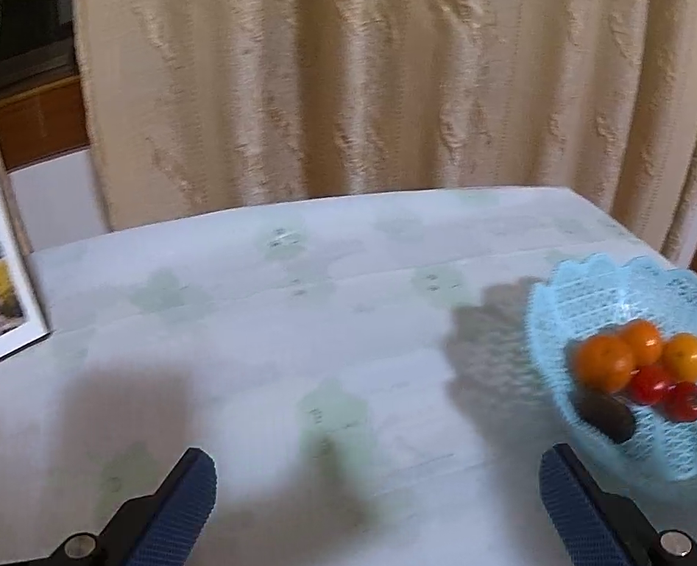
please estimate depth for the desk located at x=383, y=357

0.295m.

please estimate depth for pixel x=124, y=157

0.561m.

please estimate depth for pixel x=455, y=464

0.225m.

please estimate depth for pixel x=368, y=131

0.600m.

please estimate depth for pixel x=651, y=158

0.755m.

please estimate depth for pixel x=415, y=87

0.645m.

